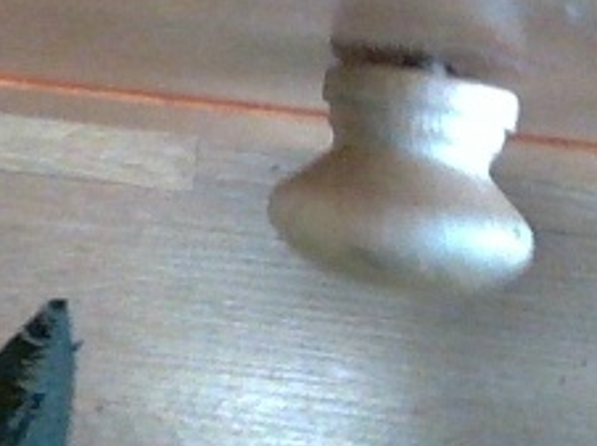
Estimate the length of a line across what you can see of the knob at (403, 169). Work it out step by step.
Real size ≈ 1.9 cm
Endpoints: (399, 282), (408, 63)
Apparent size = sqrt((408 - 399)^2 + (282 - 63)^2) = 219 px
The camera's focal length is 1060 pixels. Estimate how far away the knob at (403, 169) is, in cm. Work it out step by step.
Depth = focal length * real size / apparent size = 1060 * 1.9 / 219 = 9.2 cm
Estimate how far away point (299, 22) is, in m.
0.097
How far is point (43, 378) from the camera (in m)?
0.087
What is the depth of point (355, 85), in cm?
9.4
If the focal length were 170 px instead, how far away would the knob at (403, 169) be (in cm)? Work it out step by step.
Depth = focal length * real size / apparent size = 170 * 1.9 / 219 = 1.5 cm
